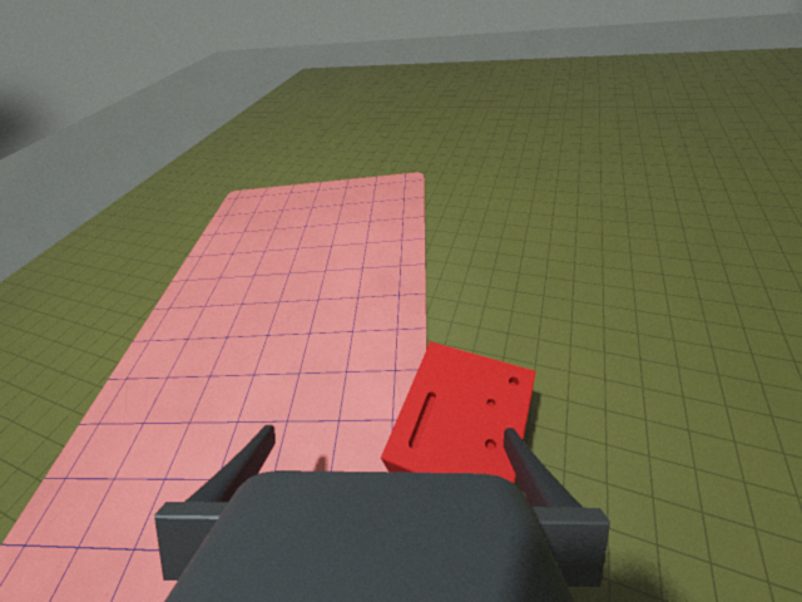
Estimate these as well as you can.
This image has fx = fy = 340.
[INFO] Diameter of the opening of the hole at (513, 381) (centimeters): 0.5
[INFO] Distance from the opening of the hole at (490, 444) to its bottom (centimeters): 0.6
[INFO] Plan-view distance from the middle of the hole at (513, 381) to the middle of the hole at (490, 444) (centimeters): 3.5
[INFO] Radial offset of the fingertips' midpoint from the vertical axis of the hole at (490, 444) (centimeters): 4.6
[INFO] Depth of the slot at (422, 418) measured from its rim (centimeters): 0.6
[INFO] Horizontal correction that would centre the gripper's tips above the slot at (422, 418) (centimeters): 1.9
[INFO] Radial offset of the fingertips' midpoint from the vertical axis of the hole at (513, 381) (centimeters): 6.9
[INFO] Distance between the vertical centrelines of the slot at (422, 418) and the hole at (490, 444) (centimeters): 3.4
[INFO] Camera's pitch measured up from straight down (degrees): 41
